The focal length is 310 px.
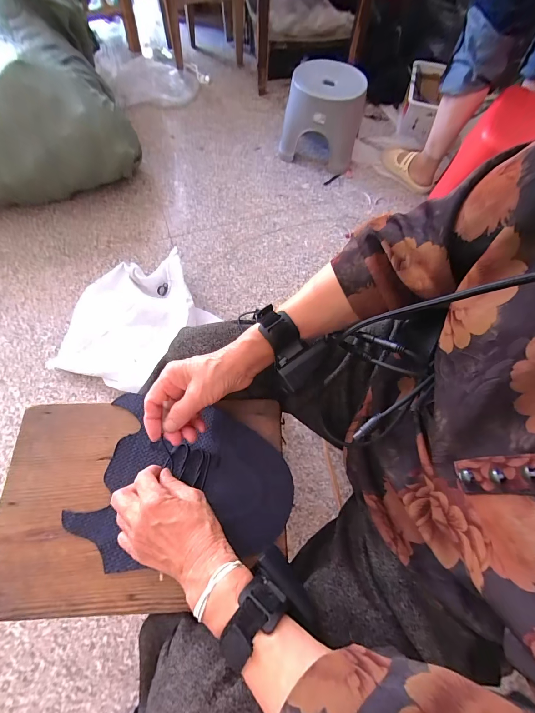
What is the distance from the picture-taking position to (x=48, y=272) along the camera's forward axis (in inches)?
38.13

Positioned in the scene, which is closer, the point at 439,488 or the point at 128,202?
the point at 439,488

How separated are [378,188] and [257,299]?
2.178 feet

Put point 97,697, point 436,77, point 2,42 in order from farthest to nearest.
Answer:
point 436,77, point 2,42, point 97,697

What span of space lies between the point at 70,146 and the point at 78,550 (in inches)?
41.45

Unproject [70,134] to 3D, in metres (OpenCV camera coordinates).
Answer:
(-0.553, -0.625, 0.878)

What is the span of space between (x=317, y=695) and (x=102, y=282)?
960 millimetres

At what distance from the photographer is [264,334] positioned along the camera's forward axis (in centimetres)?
33.6

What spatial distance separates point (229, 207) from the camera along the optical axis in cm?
109.7

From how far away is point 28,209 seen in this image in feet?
3.50

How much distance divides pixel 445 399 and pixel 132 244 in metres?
1.05

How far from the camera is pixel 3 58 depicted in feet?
2.70

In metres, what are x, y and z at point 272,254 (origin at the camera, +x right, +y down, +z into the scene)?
(0.016, -0.335, 1.028)

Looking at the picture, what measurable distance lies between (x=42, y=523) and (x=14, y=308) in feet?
2.66

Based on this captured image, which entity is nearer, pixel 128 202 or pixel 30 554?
pixel 30 554

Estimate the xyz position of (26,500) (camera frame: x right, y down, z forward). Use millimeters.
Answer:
(-280, 168, 363)

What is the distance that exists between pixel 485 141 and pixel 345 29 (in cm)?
92.1

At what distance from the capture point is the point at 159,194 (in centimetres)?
113.4

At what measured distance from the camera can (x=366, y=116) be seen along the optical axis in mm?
1333

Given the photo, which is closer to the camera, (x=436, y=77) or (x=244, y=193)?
(x=244, y=193)

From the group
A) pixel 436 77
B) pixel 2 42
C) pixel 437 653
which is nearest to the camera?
pixel 437 653

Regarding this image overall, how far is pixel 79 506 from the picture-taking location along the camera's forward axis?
364 millimetres

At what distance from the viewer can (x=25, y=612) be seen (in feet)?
1.05
